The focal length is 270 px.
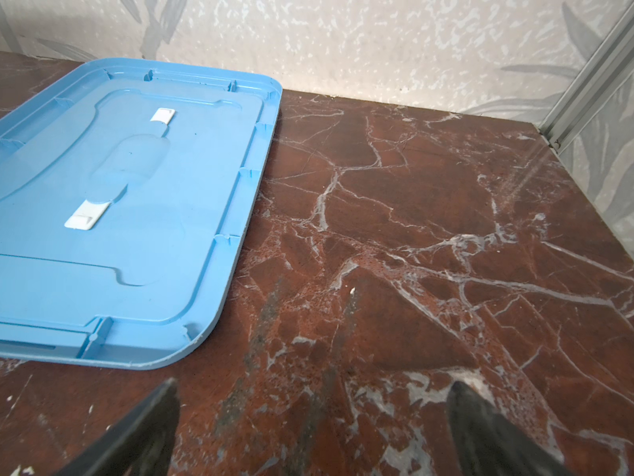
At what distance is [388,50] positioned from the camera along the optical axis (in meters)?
0.366

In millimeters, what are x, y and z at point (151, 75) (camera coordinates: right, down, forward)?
(-213, -194, 338)

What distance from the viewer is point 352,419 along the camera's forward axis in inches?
5.81

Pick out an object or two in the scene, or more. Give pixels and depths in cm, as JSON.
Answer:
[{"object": "blue lid", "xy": [104, 206], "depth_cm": 20.8}]

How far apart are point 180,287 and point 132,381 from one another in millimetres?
54

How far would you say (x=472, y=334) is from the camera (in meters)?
0.184

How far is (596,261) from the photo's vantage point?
0.236 meters

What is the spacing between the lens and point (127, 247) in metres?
0.189

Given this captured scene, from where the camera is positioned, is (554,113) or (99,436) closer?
(99,436)

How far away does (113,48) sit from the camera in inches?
15.14

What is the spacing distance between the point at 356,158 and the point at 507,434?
25.5 centimetres

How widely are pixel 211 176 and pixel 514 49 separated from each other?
0.408m

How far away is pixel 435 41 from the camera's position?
1.166 ft

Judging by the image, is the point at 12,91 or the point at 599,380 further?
the point at 12,91

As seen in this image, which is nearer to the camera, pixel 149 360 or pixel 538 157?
pixel 149 360

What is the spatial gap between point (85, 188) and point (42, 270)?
7.5 centimetres

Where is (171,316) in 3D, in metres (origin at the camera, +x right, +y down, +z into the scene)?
(-0.091, 0.046, 0.164)

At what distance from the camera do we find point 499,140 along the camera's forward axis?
13.35 inches
